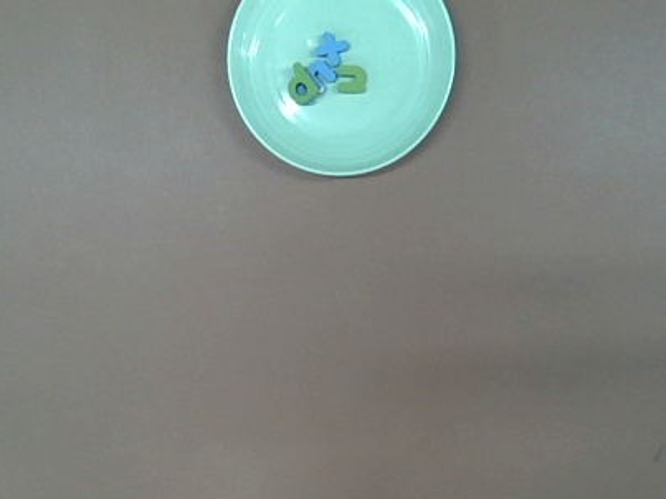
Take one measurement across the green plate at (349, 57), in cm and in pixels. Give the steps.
Actual size ~ 19.9 cm
Endpoints: (228, 57), (455, 57)
Size in the image = 455 - 228 = 227 px
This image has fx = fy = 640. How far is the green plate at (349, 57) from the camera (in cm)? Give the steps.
Distance from the camera = focal length * actual size / size in the image = 640 * 19.9 / 227 = 56.1 cm
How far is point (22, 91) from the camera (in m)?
0.598
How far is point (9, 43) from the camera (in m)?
0.591
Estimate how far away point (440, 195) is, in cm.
60.3
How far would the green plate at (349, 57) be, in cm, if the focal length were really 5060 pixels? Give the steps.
Distance from the camera = focal length * actual size / size in the image = 5060 * 19.9 / 227 = 443.6 cm
